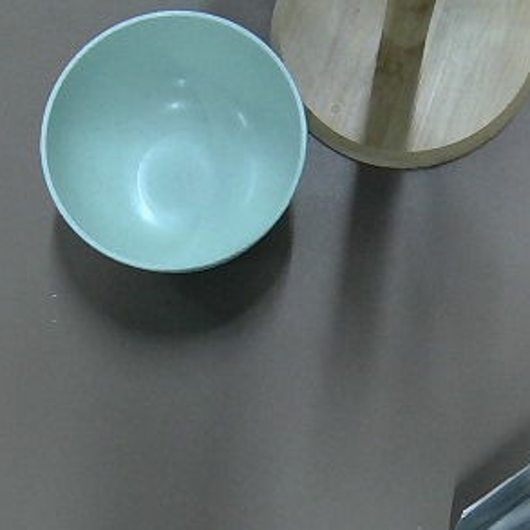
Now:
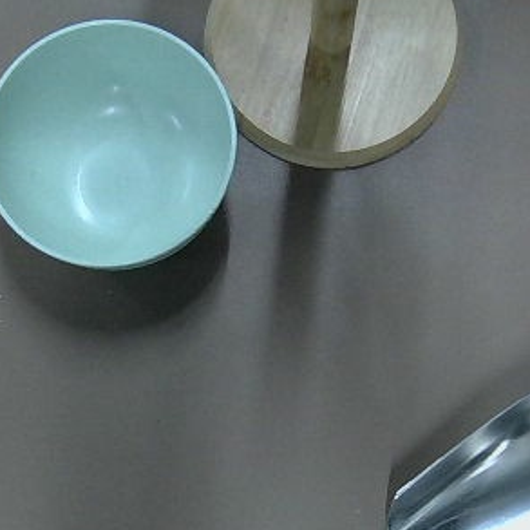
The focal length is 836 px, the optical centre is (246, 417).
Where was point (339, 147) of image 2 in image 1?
[411, 146]
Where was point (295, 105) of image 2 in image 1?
[366, 102]
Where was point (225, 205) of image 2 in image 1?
[291, 206]
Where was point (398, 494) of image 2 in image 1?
[464, 515]
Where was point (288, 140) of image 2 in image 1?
[357, 138]
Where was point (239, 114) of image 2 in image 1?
[308, 112]
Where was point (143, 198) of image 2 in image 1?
[205, 196]
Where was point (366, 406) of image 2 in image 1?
[431, 418]
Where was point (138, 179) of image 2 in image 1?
[200, 177]
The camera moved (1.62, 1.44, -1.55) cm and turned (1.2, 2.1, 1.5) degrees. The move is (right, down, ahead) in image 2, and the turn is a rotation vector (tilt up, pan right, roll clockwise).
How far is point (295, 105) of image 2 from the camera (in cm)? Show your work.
In image 1: (366, 102)
Lens distortion: small
With the camera's turn undone = (366, 102) rotated by (-1.2, -2.1, -1.5) degrees = (326, 121)
Parallax in x = 326 - 295 = 31 px
Pixels from centre = 326 - 246 = 80 px
Depth = (focal length * move right - pixels from centre * move ahead) / parallax = (836 * 1.62 - 80 * (-1.55)) / 31 = (1354.32 - (-124)) / 31 = 1478.32 / 31 = 47.7 cm
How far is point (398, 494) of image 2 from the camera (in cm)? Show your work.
In image 1: (464, 515)
Lens distortion: small
With the camera's turn undone = (464, 515) rotated by (-1.2, -2.1, -1.5) degrees = (435, 527)
Parallax in x = 435 - 398 = 37 px
Pixels from centre = 435 - 246 = 189 px
Depth = (focal length * move right - pixels from centre * move ahead) / parallax = (836 * 1.62 - 189 * (-1.55)) / 37 = (1354.32 - (-292.95)) / 37 = 1647.27 / 37 = 44.5 cm
